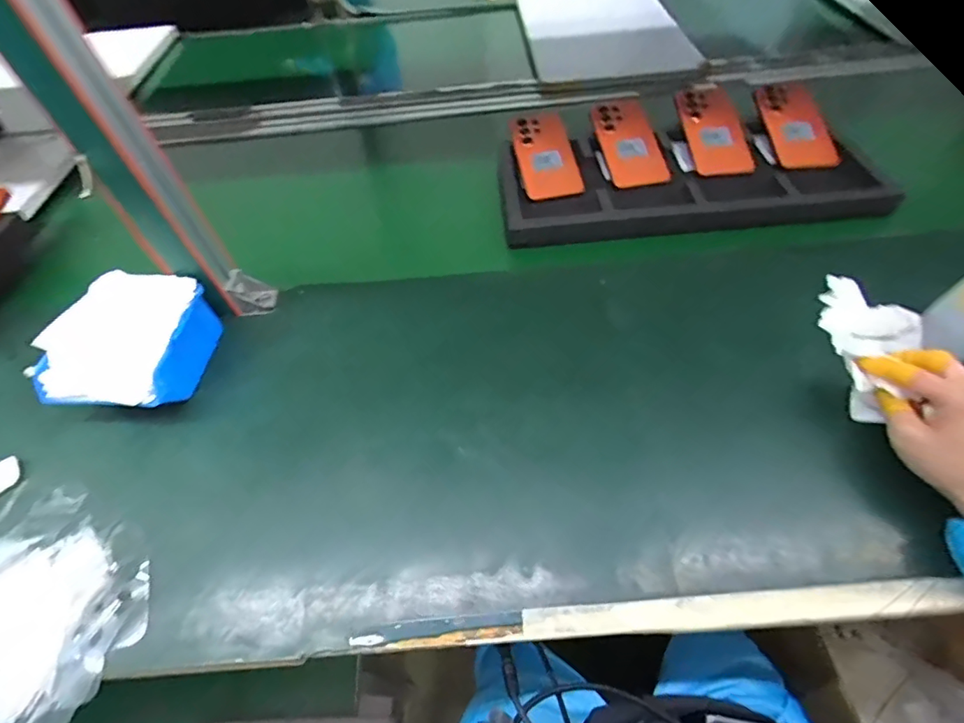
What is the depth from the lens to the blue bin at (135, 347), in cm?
48.8
